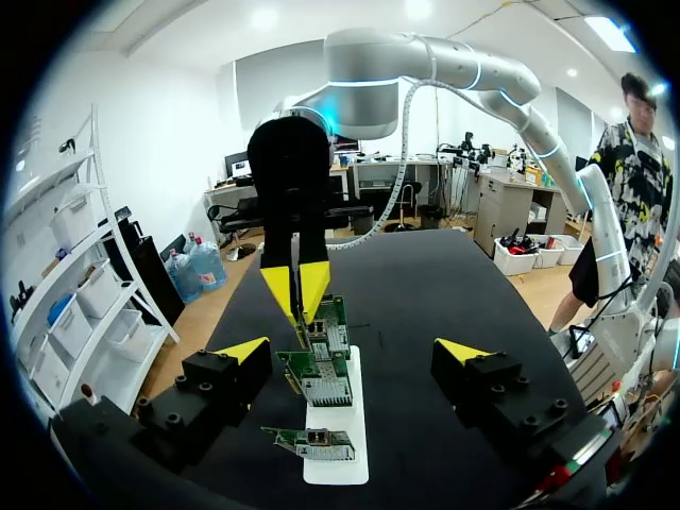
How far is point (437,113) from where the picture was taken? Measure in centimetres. About 229.6 cm.
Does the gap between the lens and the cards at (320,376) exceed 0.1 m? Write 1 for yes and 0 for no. 1
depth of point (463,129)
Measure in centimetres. About 235.3 cm.
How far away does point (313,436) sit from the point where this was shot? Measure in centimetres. About 12.0 cm.
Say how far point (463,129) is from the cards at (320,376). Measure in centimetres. About 325.4 cm.
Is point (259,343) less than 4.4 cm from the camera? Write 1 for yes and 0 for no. 0
